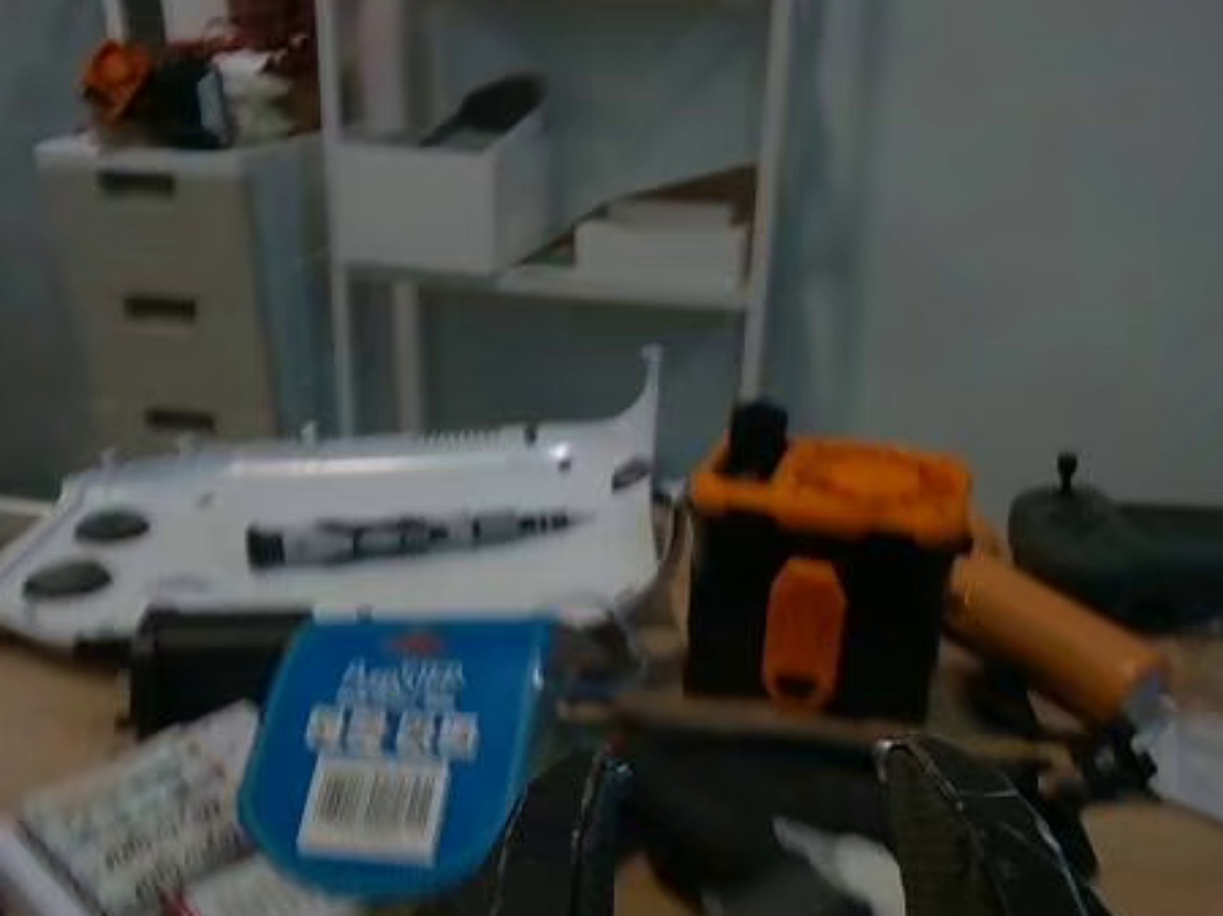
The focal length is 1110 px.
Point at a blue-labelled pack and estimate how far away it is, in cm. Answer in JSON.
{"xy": [398, 740], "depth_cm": 27.5}
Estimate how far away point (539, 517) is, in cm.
46.7
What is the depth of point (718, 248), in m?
1.357
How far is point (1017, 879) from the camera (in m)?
0.081
